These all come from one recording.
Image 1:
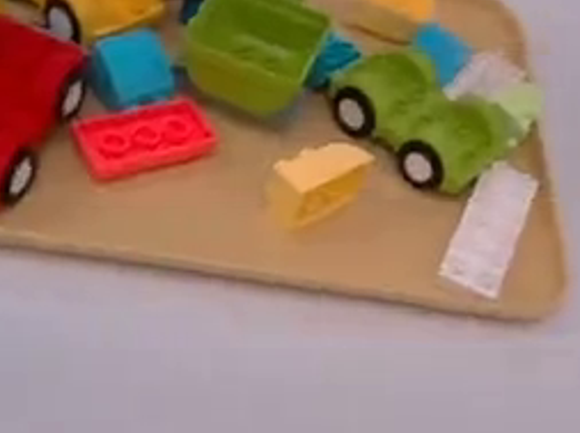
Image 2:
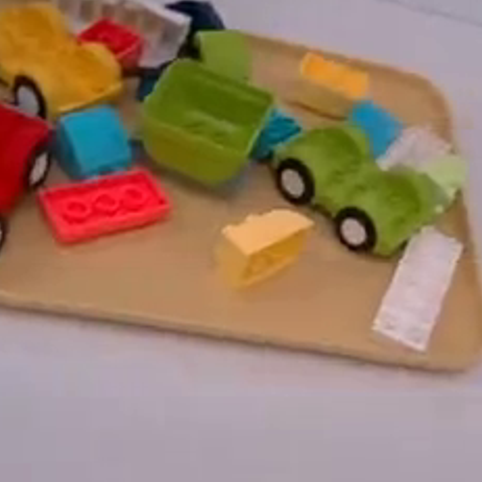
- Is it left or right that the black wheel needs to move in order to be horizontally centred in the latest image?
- Left.
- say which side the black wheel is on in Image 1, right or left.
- Right.
